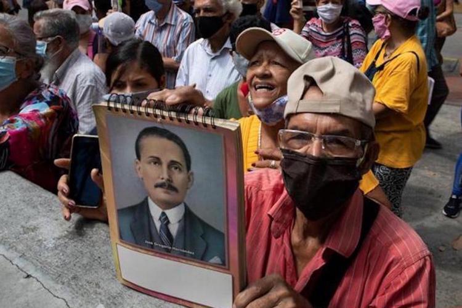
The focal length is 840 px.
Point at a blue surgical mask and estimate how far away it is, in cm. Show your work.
Pixel: (271, 111)
Edges: (255, 114), (285, 107)
Apparent span = √((285 - 255)² + (114 - 107)²) = 31 px
Real span ≈ 8.0 cm
Distance = focal length × real span / apparent span = 840 × 8.0 / 31 = 216.8 cm
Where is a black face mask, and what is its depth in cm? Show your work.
Pixel: (319, 182)
Edges: (283, 175), (355, 189)
Apparent span = √((355 - 283)² + (189 - 175)²) = 73 px
Real span ≈ 14.4 cm
Distance = focal length × real span / apparent span = 840 × 14.4 / 73 = 165.7 cm
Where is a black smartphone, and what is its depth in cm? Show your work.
Pixel: (83, 170)
Edges: (84, 135), (84, 207)
Apparent span = 207 - 135 = 72 px
Real span ≈ 16.2 cm
Distance = focal length × real span / apparent span = 840 × 16.2 / 72 = 189.0 cm
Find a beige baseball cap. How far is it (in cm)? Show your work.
Pixel: (333, 89)
Edges: (287, 82), (373, 98)
Apparent span = √((373 - 287)² + (98 - 82)²) = 87 px
Real span ≈ 17.2 cm
Distance = focal length × real span / apparent span = 840 × 17.2 / 87 = 166.1 cm
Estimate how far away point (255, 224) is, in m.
1.729
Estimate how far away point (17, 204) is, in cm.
200.6
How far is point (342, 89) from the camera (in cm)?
161.9
